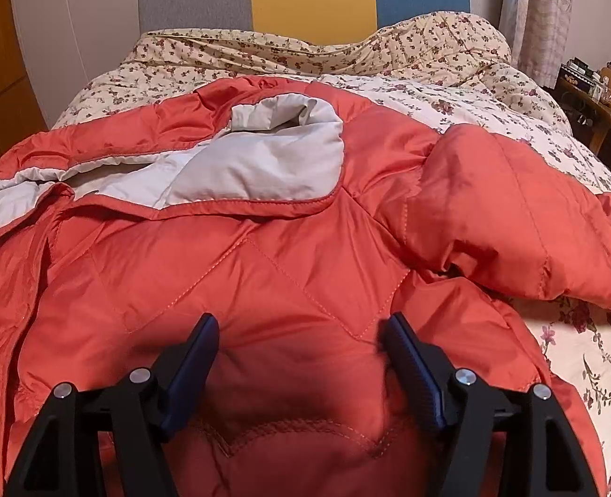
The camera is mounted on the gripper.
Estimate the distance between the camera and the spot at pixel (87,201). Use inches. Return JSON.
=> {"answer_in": 5.6}
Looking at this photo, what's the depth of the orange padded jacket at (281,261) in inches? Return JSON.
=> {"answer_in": 5.3}
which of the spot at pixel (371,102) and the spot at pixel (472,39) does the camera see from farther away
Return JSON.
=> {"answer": "spot at pixel (472,39)"}
